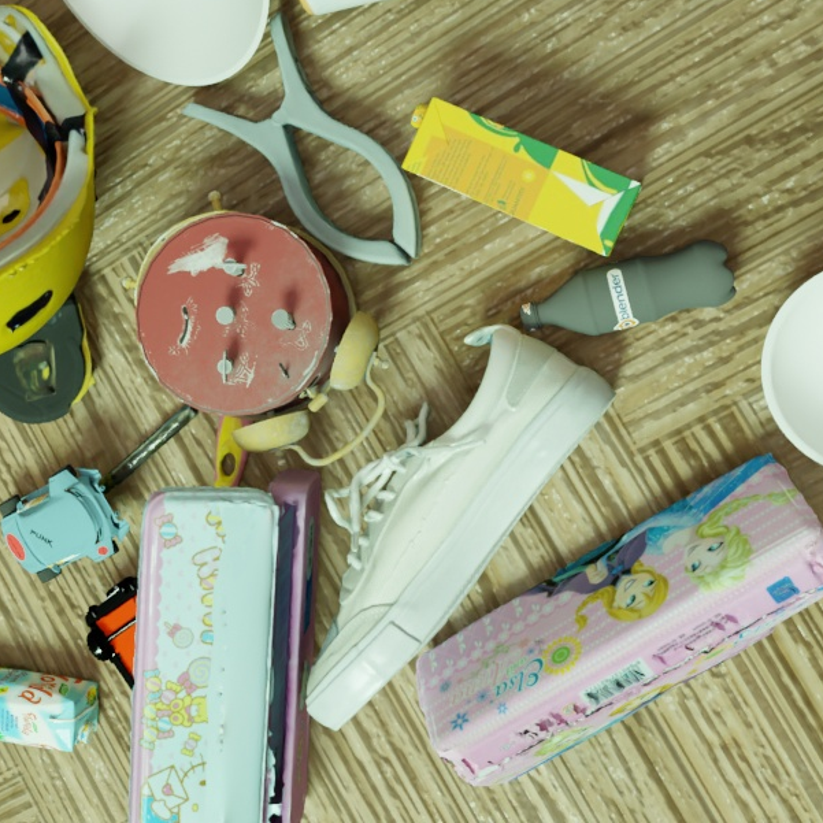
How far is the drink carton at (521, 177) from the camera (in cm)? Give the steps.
Endpoints: (411, 124), (628, 217)
Real size ≈ 12.6 cm
Size in the image = √((628 - 411)² + (217 - 124)²) = 236 px
Focal length ≈ 1260 px
Depth = focal length · real size / size in the image = 1260 · 12.6 / 236 = 67.3 cm
